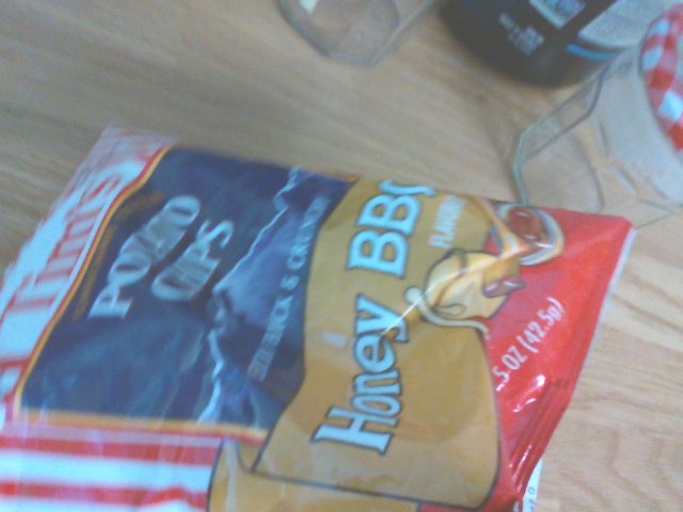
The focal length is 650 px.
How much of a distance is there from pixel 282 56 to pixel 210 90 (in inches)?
1.64

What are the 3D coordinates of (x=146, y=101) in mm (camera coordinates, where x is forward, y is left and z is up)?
(255, 77, 58)

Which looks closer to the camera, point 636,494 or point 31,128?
point 31,128

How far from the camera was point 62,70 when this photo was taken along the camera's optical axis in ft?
0.791

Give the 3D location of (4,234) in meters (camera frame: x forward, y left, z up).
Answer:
(0.217, 0.113, 0.005)

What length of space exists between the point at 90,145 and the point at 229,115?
59 millimetres

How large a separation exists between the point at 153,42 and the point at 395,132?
0.118m

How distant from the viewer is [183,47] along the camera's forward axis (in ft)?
0.883

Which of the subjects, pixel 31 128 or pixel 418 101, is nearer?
pixel 31 128

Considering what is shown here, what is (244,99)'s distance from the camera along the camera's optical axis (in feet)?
0.911

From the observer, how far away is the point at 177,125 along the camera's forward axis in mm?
259

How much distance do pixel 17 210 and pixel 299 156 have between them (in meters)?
0.114

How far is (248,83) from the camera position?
28.1 centimetres

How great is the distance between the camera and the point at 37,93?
235 mm

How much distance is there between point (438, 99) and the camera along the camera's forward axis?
0.336 meters

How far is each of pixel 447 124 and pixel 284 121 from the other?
0.308ft

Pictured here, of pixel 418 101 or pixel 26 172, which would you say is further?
pixel 418 101

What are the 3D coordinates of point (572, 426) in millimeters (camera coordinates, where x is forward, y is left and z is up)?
(313, -110, -85)

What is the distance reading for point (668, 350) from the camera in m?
0.365

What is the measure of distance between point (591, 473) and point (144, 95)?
10.36 inches

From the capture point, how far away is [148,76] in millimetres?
258
